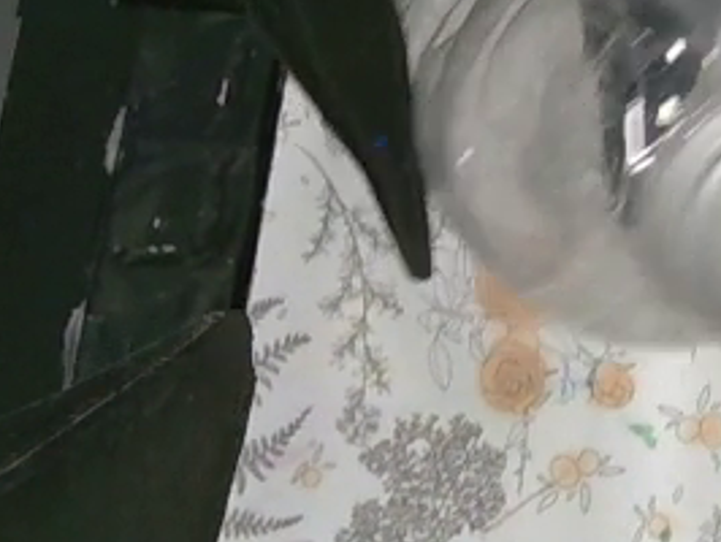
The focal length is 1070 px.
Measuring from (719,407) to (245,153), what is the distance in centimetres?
23.0

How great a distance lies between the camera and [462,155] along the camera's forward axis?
0.171m

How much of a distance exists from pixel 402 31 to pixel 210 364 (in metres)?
0.086

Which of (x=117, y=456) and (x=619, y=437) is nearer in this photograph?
(x=117, y=456)

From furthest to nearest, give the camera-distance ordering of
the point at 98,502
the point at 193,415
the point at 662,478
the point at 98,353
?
the point at 98,353 > the point at 662,478 > the point at 193,415 > the point at 98,502

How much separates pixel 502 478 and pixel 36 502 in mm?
346

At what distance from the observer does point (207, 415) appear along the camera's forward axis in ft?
0.452

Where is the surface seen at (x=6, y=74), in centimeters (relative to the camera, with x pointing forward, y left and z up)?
(51.3, 15.7, 9.0)

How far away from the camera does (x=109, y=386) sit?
0.390 ft

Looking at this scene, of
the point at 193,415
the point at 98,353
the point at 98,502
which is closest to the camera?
the point at 98,502

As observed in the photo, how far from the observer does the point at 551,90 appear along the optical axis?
0.498 ft

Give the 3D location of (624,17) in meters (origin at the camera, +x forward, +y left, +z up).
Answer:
(0.146, -0.037, 0.036)

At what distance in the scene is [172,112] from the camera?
492 mm

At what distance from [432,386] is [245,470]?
3.26 inches

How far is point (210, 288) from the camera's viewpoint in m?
0.474

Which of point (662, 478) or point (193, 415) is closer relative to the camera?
point (193, 415)

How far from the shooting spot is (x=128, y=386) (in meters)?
0.118

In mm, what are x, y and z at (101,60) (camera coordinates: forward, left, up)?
(503, 114, 95)

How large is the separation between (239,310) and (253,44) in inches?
4.71

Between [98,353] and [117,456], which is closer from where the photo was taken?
[117,456]

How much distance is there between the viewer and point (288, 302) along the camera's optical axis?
0.460m

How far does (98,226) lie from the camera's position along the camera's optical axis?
488 millimetres

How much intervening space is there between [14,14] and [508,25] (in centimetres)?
40.3
